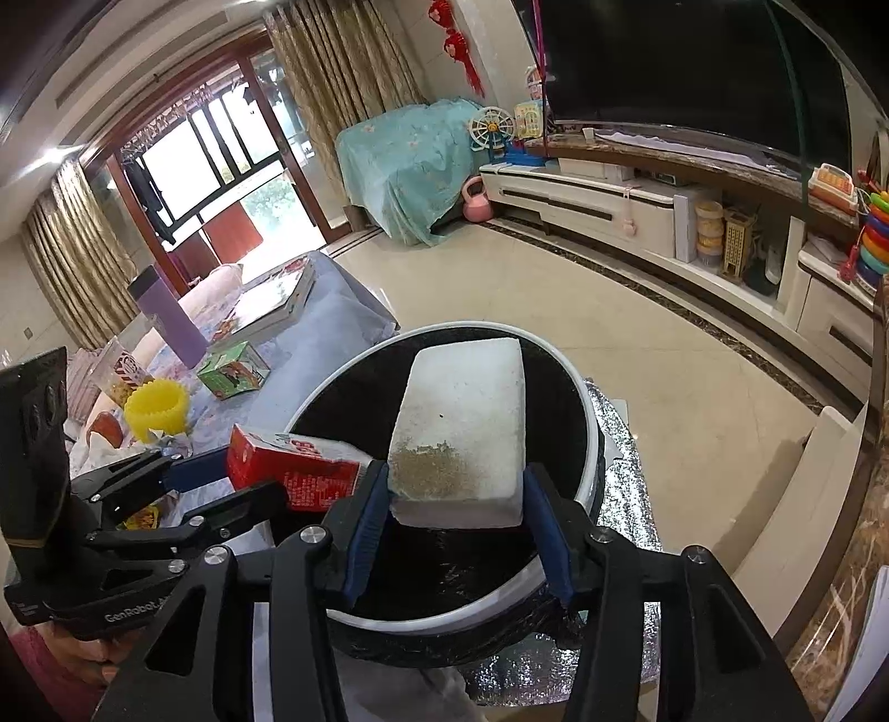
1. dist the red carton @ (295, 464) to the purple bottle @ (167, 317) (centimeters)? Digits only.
47.0
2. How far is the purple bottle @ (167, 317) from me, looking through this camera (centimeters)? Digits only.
39.2
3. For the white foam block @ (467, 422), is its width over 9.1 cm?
no
